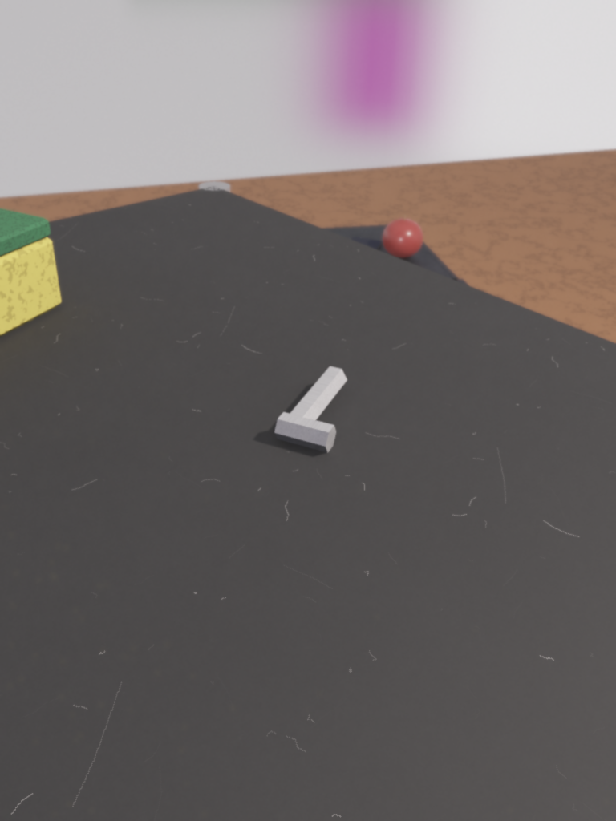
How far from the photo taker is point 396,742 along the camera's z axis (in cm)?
13.2

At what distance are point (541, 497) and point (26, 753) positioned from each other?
12.7 centimetres

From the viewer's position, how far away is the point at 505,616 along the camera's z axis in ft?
0.517

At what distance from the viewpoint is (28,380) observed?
231 mm

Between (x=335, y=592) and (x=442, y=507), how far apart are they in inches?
1.55

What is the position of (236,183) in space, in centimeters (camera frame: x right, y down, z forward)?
(-44.3, -140.3, 474.4)

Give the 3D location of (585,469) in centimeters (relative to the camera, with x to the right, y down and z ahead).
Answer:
(7.3, 1.5, 20.1)

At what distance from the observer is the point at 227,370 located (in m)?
0.240

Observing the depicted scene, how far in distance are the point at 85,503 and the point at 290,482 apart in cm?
5.0

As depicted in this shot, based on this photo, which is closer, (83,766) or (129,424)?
(83,766)

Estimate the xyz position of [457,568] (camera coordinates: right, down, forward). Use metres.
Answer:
(0.033, 0.035, 0.169)

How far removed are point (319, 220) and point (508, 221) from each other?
105.2cm

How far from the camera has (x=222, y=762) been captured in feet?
0.421

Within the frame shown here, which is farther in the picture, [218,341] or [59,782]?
[218,341]

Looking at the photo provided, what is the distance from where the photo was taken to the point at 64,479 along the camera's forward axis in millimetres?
191

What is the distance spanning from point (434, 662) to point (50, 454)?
11.2 centimetres

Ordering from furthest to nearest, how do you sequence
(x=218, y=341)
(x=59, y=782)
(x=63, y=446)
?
(x=218, y=341) > (x=63, y=446) > (x=59, y=782)

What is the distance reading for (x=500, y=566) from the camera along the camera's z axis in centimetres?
17.0

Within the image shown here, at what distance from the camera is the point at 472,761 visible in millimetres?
130

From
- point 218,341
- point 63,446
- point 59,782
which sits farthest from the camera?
point 218,341

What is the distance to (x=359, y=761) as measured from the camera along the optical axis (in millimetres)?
129

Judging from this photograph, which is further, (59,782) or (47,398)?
(47,398)

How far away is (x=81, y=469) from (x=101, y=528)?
2.4 centimetres
